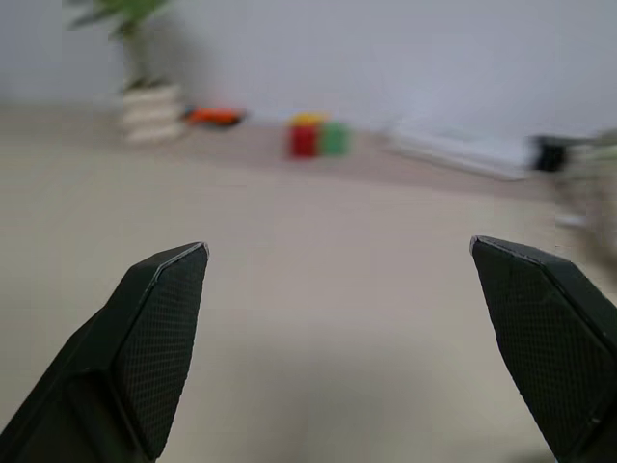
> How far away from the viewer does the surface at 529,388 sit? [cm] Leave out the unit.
7.6
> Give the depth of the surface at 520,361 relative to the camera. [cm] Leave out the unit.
7.9
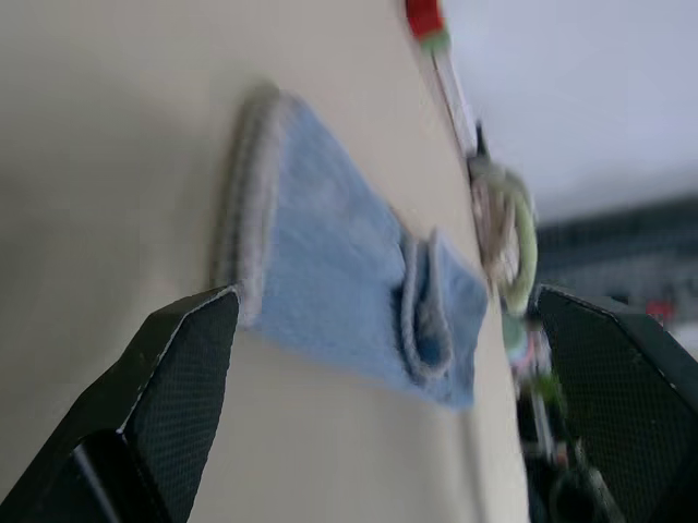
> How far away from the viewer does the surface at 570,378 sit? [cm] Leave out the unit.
8.8
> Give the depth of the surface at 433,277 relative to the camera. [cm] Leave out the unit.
29.1
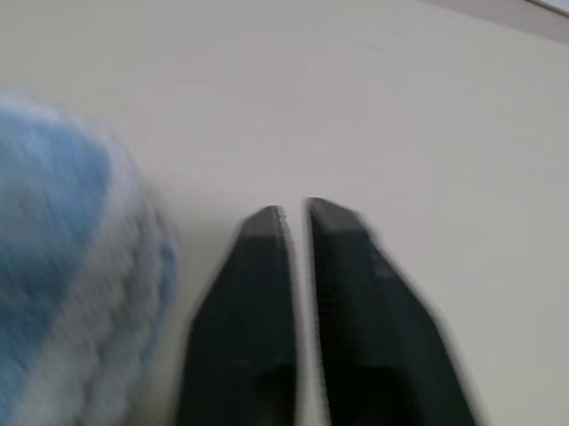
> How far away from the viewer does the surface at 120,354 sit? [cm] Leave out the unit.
8.4
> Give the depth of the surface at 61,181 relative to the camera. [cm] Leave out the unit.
9.9
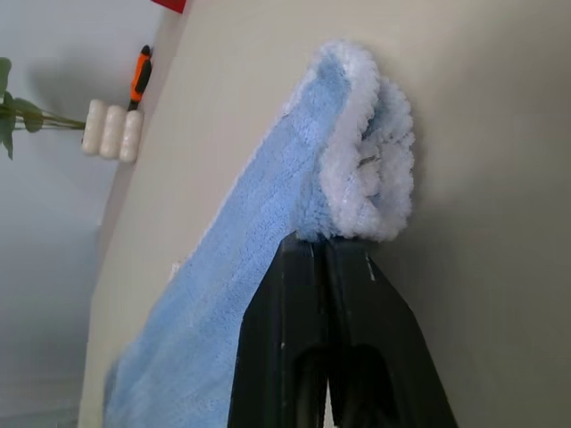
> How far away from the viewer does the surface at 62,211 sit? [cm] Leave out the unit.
82.2
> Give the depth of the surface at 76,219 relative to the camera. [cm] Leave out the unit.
84.5
